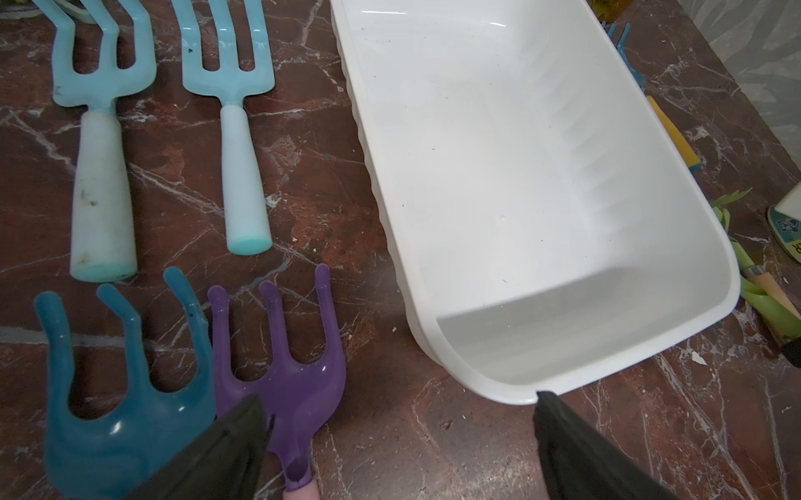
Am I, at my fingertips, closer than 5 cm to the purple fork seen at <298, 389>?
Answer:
No.
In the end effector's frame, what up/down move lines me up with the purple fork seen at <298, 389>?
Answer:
5.5 cm down.
